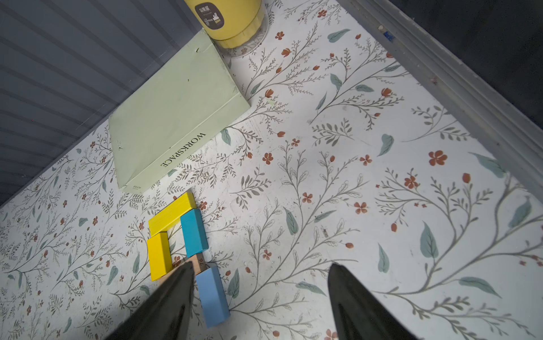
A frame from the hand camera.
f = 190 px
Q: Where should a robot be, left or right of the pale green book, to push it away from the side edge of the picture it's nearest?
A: left
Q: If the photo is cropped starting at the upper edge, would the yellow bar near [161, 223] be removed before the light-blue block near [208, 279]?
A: yes
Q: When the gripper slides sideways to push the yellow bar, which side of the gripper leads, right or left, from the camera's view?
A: left
